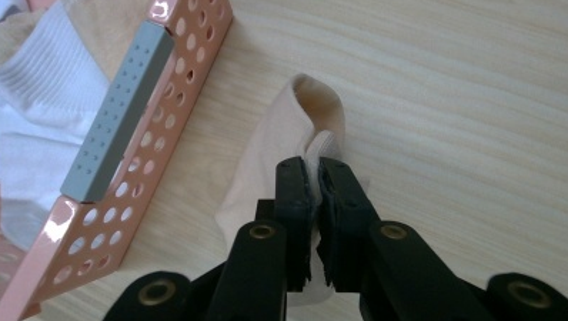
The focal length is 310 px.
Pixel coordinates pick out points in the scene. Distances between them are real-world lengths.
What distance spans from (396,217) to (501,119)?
8.7cm

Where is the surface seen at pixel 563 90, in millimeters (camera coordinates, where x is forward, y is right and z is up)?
(184, 166, 42)

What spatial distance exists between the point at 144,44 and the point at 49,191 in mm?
135

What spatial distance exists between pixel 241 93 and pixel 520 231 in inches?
7.34

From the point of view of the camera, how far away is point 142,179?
0.588 ft

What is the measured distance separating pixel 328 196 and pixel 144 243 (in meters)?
0.158

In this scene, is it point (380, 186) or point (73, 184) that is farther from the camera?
point (380, 186)

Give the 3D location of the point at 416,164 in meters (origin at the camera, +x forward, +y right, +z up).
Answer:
(0.188, 0.080, -0.003)

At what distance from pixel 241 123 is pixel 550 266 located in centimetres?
19.8

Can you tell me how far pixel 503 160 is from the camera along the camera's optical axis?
18.3 cm

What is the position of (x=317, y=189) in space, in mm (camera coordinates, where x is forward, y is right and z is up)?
(99, 11, -9)

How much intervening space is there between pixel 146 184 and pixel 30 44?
12.2cm

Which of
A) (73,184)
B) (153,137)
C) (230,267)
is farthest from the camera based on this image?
(153,137)

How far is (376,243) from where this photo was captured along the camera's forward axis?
0.067m

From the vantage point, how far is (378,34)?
0.662 feet

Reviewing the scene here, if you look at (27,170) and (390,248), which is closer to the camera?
(390,248)

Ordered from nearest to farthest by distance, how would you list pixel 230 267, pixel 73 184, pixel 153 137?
pixel 230 267 < pixel 73 184 < pixel 153 137

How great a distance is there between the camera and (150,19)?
0.128 metres

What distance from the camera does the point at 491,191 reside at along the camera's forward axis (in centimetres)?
18.1

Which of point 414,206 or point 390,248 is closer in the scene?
point 390,248

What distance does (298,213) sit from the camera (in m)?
0.078

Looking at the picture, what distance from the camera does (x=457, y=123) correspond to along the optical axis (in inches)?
7.42

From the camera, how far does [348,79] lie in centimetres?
20.0
